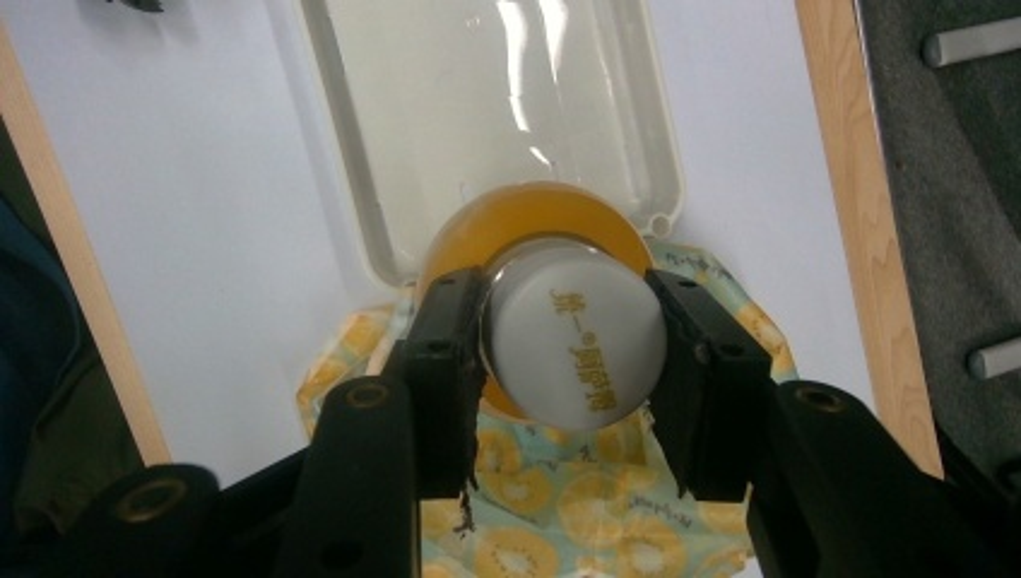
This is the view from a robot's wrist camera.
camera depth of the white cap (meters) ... 0.090
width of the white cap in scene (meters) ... 0.033
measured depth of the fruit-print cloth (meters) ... 0.294
